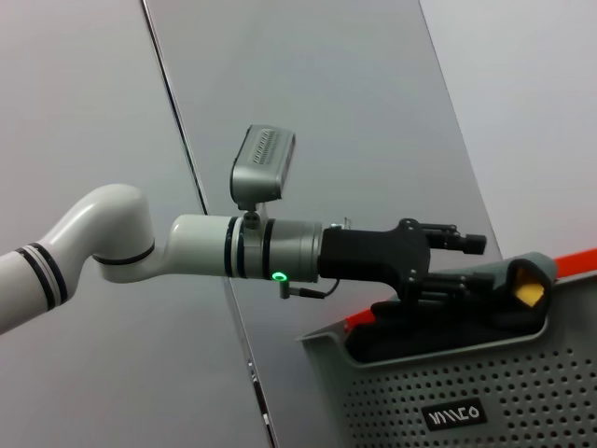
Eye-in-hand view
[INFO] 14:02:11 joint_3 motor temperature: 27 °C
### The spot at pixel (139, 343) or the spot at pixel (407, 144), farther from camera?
the spot at pixel (407, 144)

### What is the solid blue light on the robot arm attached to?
The glowing light on the arm is green, not blue, and it's on the wrist section near the gripper.

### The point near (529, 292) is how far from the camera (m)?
about 0.446 metres

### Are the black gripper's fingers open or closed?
Open

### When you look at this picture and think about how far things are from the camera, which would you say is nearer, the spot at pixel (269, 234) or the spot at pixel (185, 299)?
the spot at pixel (269, 234)

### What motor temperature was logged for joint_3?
The logged motor temperature for joint_3 was 27 °C.

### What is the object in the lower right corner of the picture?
It's a grey plastic basket with small holes in its side.

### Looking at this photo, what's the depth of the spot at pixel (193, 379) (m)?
about 0.729 metres

